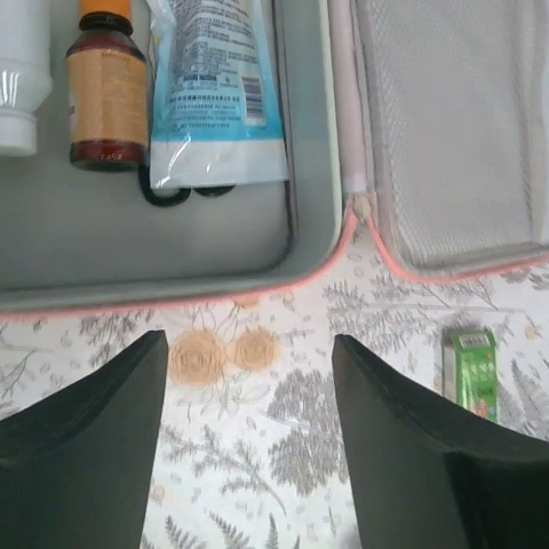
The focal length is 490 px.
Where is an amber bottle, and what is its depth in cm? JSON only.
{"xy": [105, 60], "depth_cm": 26.6}
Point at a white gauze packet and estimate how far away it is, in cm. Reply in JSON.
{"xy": [217, 120], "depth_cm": 29.8}
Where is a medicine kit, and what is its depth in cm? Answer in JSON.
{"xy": [419, 82], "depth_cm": 28.5}
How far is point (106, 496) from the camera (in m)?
0.09
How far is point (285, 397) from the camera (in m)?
0.35
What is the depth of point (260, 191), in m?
0.33
